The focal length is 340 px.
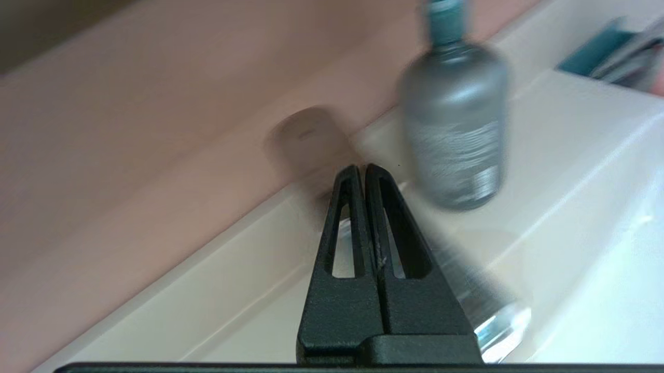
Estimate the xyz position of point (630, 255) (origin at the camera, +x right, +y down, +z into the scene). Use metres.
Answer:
(0.283, 0.060, 0.317)

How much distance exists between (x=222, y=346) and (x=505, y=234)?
10.95 inches

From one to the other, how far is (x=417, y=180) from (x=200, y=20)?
21.4 cm

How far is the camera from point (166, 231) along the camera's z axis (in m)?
0.264

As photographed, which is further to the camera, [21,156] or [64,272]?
[64,272]

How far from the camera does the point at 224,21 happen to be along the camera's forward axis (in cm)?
20.8

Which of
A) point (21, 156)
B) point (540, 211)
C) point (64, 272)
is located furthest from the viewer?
point (540, 211)

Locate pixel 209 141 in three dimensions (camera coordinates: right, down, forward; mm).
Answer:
(-90, -37, 244)

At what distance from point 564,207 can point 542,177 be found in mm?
32

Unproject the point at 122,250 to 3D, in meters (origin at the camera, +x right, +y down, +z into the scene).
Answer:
(-0.159, 0.044, 0.253)

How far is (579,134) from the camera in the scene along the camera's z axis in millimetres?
313

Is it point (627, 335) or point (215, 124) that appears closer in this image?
point (215, 124)

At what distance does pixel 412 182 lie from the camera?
1.086 ft

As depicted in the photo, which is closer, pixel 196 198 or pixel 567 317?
pixel 196 198

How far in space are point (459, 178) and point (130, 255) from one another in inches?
10.37

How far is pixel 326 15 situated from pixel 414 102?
89 millimetres

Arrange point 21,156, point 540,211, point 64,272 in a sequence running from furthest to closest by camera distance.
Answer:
1. point 540,211
2. point 64,272
3. point 21,156

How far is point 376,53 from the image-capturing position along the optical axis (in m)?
0.277

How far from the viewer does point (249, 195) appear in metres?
0.288

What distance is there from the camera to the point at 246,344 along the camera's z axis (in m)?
0.313

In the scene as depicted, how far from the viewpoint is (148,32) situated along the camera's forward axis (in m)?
0.191

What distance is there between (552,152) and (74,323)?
0.436m

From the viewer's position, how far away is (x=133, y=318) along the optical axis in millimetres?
277
